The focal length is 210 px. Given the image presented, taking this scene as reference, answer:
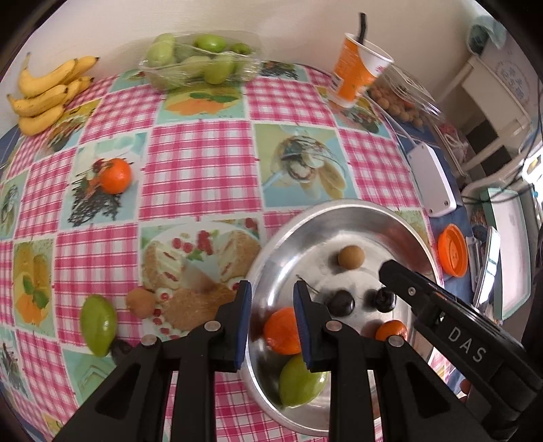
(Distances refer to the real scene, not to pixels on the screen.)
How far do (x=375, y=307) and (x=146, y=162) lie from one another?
29.4cm

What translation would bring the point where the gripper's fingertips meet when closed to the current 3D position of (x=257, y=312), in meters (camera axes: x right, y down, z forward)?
(-0.010, 0.028, 0.028)

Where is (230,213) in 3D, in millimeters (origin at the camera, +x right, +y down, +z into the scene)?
(-38, -19, 193)

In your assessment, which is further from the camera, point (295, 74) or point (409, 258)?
point (295, 74)

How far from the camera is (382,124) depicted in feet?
0.973

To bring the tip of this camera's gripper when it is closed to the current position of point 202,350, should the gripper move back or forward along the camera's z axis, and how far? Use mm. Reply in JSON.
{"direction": "back", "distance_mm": 69}

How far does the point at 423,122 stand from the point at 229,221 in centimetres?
53.4

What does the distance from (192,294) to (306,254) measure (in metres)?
0.110

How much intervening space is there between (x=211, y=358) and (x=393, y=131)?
0.410 metres

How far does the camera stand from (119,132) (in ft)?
0.628

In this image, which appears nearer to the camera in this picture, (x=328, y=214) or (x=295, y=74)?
(x=328, y=214)

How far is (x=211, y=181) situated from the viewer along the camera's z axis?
0.200 meters

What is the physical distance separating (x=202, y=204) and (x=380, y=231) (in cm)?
18.7

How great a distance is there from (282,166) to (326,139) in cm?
8.3

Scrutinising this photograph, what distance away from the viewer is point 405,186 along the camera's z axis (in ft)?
0.855

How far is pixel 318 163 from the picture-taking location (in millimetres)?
233

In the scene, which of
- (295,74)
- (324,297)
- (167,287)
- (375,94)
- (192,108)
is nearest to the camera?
(167,287)

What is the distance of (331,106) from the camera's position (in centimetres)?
28.0

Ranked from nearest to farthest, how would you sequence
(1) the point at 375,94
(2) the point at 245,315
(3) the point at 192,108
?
(2) the point at 245,315 < (3) the point at 192,108 < (1) the point at 375,94

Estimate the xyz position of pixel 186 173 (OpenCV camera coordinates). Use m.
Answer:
(-0.087, -0.062, 0.196)

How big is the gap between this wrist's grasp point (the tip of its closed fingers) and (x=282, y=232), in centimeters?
4.9

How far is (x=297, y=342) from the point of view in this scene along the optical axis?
140mm

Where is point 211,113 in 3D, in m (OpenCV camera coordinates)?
(-0.074, -0.150, 0.223)

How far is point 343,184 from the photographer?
233 millimetres

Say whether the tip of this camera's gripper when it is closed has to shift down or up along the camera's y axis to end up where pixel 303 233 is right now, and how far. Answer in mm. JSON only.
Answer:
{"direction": "up", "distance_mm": 35}

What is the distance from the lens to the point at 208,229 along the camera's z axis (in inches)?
7.23

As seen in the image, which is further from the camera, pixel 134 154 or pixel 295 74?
pixel 295 74
